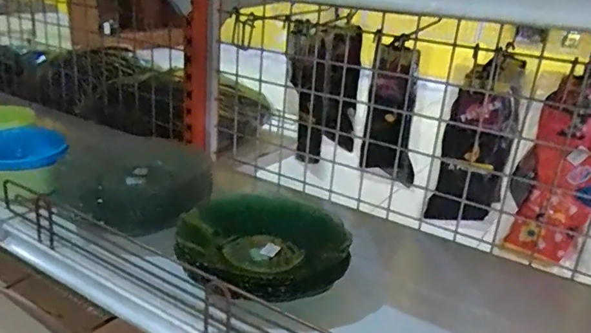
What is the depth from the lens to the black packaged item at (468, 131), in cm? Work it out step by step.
Edges: (509, 43), (461, 220)
Real size parallel to the image plane ≈ 23.9 cm
Apparent size = √((509 - 461)² + (220 - 43)²) = 183 px
Focal length ≈ 490 px
Distance from the camera = focal length × real size / apparent size = 490 × 23.9 / 183 = 64.0 cm
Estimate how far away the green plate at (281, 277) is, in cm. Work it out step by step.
Edges: (179, 217), (344, 275)
Real size parallel to the image plane ≈ 19.1 cm
Apparent size = √((344 - 179)² + (275 - 217)²) = 175 px
Distance from the camera = focal length × real size / apparent size = 490 × 19.1 / 175 = 53.5 cm
